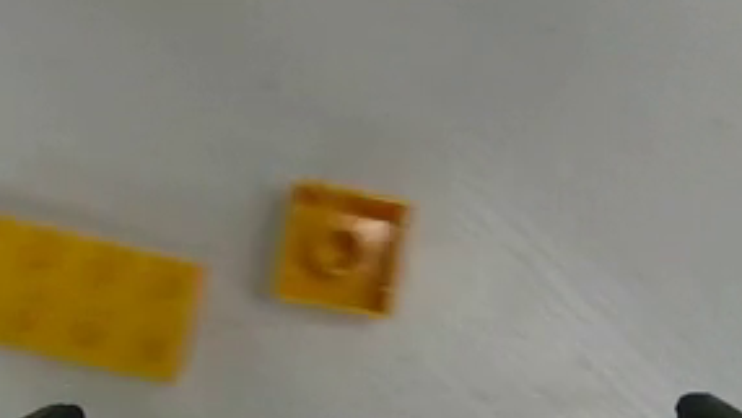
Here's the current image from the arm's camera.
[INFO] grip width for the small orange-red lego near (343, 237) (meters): 0.031
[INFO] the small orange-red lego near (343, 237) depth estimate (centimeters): 26.9
